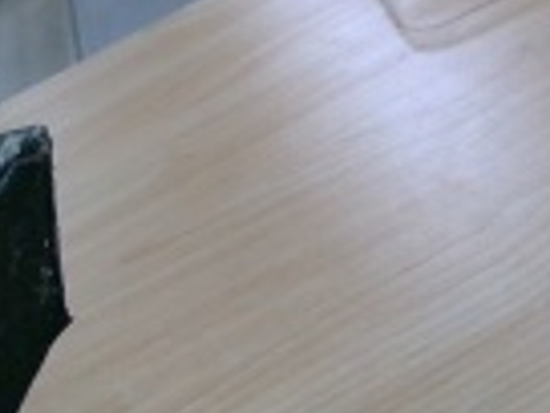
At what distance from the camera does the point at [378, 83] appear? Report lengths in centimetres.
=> 44
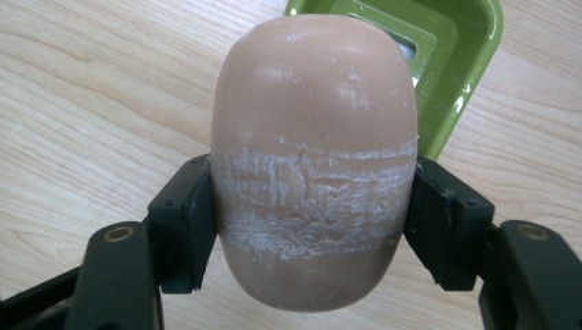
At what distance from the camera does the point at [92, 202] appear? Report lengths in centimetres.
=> 19
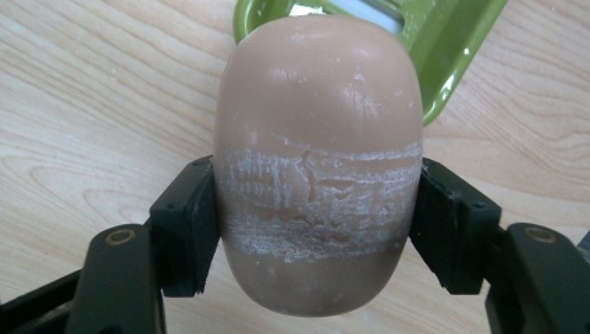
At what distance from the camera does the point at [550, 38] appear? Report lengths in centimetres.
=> 15
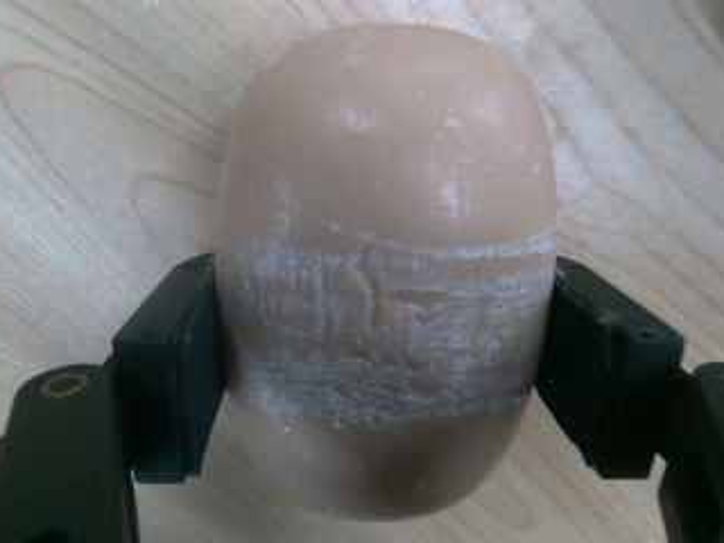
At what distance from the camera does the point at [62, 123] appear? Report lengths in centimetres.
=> 9
